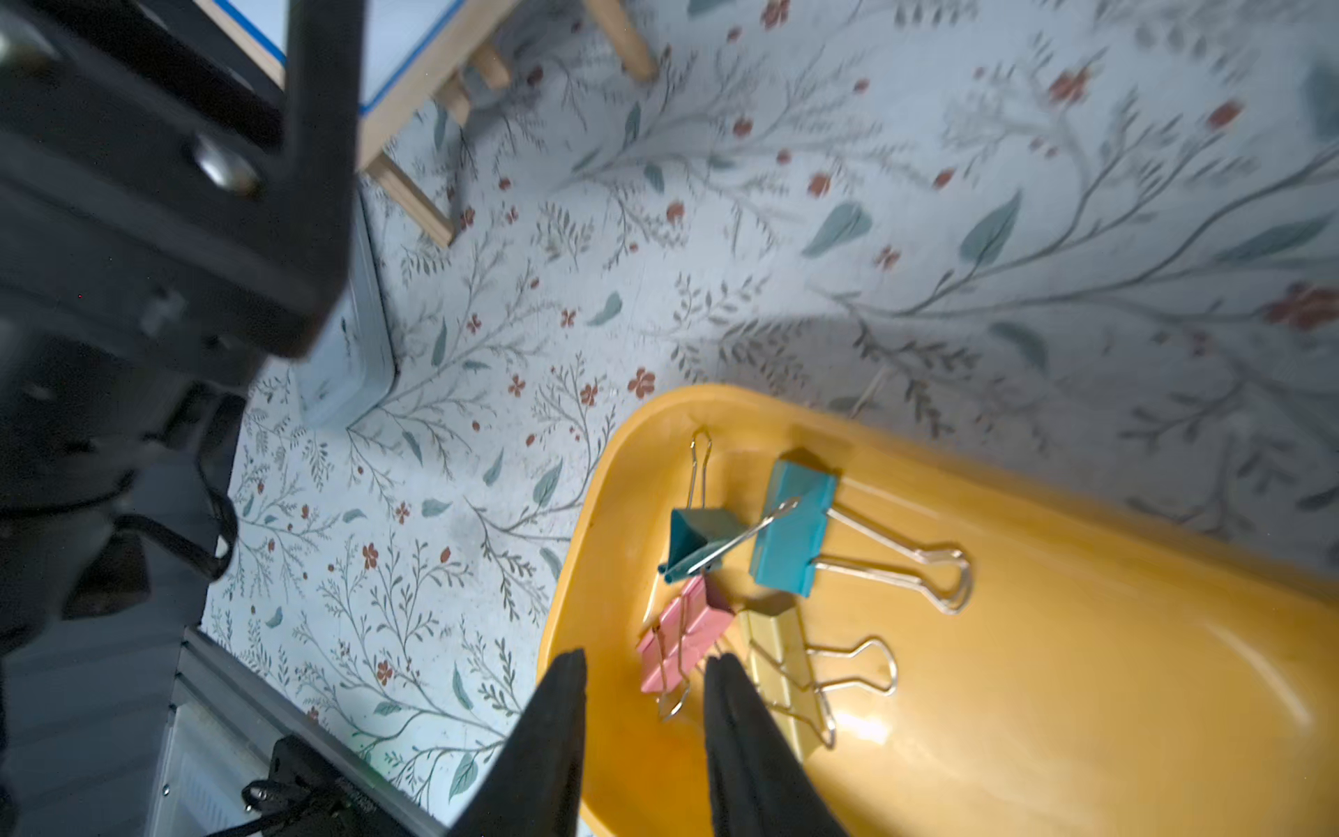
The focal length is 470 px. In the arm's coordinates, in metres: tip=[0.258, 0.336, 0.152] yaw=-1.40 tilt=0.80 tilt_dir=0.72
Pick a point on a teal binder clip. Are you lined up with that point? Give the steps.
Teal binder clip: pixel (788, 559)
Where the gripper would land, going straight down: (785, 590)
Error right in the image: about 0.002 m
Error up in the image: about 0.012 m
Image right, in the arm's axes = (cos(yaw), sin(yaw)) = (cos(-1.40), sin(-1.40)) = (0.170, -0.985)
Image up, in the arm's axes = (-sin(yaw), cos(yaw)) = (0.985, 0.170)
Move = error right * image right + error up * image up = 0.002 * (0.170, -0.985) + 0.012 * (0.985, 0.170) = (0.012, 0.000) m
Goal = tip + move = (0.258, 0.336) + (0.012, 0.000) = (0.270, 0.336) m
Length of the move = sqrt(0.012^2 + 0.000^2) = 0.012 m
Lined up (within 0.02 m)? 0.012 < 0.02, so yes
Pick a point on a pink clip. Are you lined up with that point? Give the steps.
Pink clip: pixel (681, 637)
Where the gripper would land, going straight down: (785, 590)
Error right in the image: about -0.046 m
Error up in the image: about -0.021 m
Image right, in the arm's axes = (cos(yaw), sin(yaw)) = (cos(-1.40), sin(-1.40)) = (0.170, -0.985)
Image up, in the arm's axes = (-sin(yaw), cos(yaw)) = (0.985, 0.170)
Move = error right * image right + error up * image up = -0.046 * (0.170, -0.985) + (-0.021) * (0.985, 0.170) = (-0.029, 0.042) m
Goal = tip + move = (0.258, 0.336) + (-0.029, 0.042) = (0.229, 0.378) m
Length of the move = sqrt((-0.029)^2 + 0.042^2) = 0.051 m
Lined up (within 0.02 m)? 0.051 >= 0.02, so no
